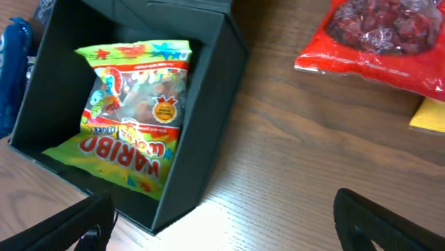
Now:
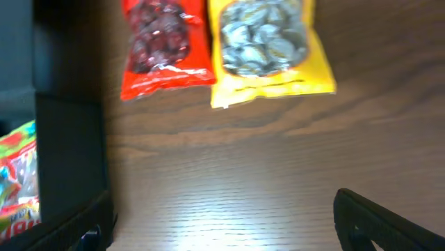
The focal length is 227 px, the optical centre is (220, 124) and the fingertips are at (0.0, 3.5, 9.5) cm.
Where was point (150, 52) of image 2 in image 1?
[365, 25]
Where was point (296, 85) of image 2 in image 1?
out of view
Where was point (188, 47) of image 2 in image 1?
[430, 42]
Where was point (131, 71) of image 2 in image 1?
[329, 36]
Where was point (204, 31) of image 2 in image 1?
out of view
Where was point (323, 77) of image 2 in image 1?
out of view
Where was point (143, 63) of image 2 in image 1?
[350, 33]
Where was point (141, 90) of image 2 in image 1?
[327, 65]
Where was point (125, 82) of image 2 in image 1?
[311, 46]
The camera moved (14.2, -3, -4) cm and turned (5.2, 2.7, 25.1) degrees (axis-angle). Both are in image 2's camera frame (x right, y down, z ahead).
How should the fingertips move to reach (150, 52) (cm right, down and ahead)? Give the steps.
Same point in image 1: (365, 25)
Lens distortion: small
With the camera's turn undone = (365, 25) rotated by (-5.2, -2.7, -25.1) degrees = (298, 4)
Parallax in x = 298 − 150 = 148 px
Pixels from centre = 298 − 220 = 78 px
Depth = (focal length × move right − pixels from centre × move ahead) / parallax = (227 × 14.2 − 78 × (-4)) / 148 = (3223.4 − (-312)) / 148 = 3535.4 / 148 = 23.9 cm
Right of the camera = (x − centre x) × depth / focal length = (150 − 220) × 23.9 / 227 = -7.4 cm
Down from the camera = (y − centre y) × depth / focal length = (52 − 124) × 23.9 / 227 = -7.6 cm
Offset = (right, down, depth) − fingertips = (-7.4, -7.6, 23.9) − (0.0, 3.5, 9.5) = (-7.4, -11.1, 14.4) cm
Is that point where the fingertips would close? no
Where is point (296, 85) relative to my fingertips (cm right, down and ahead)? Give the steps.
Same point in image 1: out of view, so can't triangulate
Estimated depth ≈ 19.8 cm
Right of the camera = (x − centre x) × depth / focal length = (296 − 220) × 19.8 / 227 = 6.6 cm
Down from the camera = (y − centre y) × depth / focal length = (85 − 124) × 19.8 / 227 = -3.4 cm
Offset = (right, down, depth) − fingertips = (6.6, -3.4, 19.8) − (0.0, 3.5, 9.5) = (6.6, -6.9, 10.3) cm
Is that point where the fingertips would close? no
